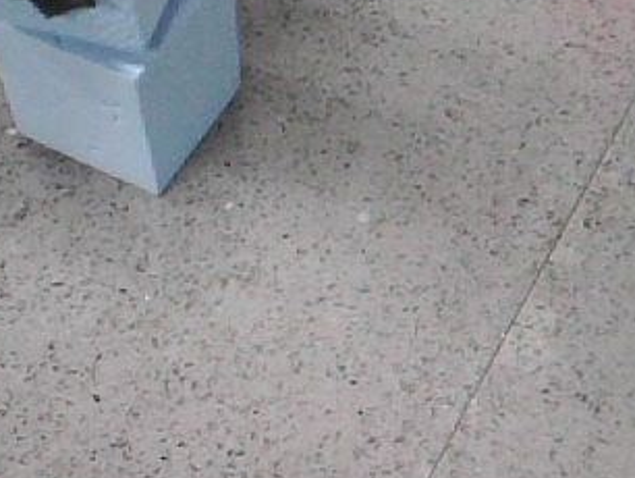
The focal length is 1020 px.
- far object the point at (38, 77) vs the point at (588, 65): the point at (588, 65)
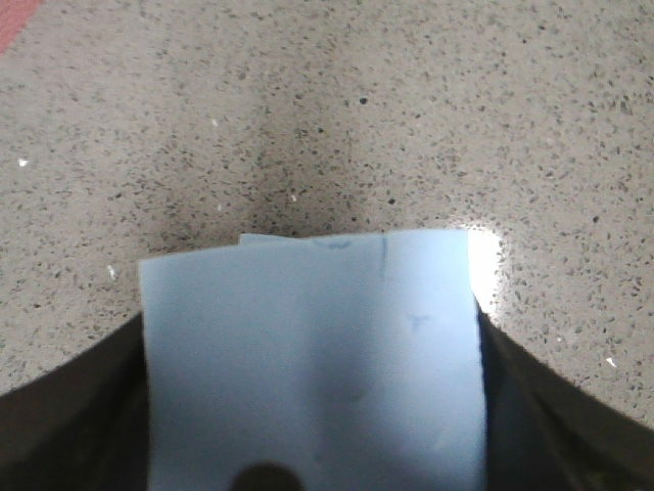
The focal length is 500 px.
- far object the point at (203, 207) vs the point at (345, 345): the point at (203, 207)
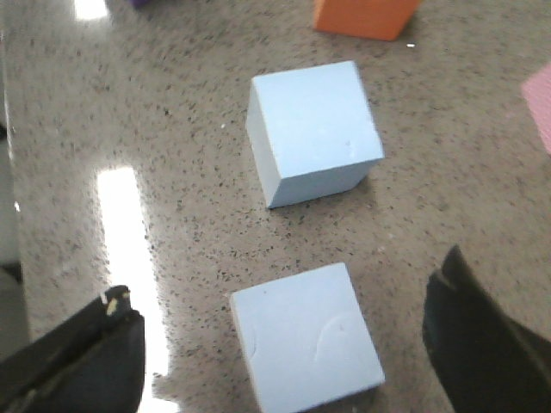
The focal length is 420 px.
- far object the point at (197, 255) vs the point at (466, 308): the point at (197, 255)
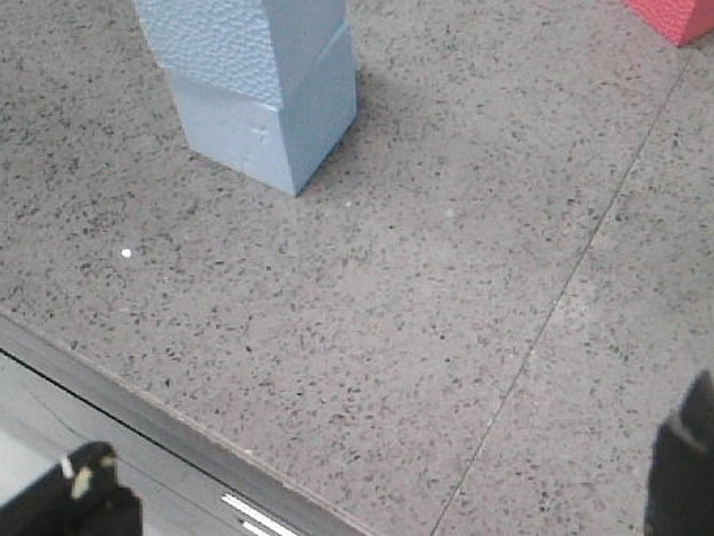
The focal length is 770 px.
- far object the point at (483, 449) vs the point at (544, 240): the point at (544, 240)
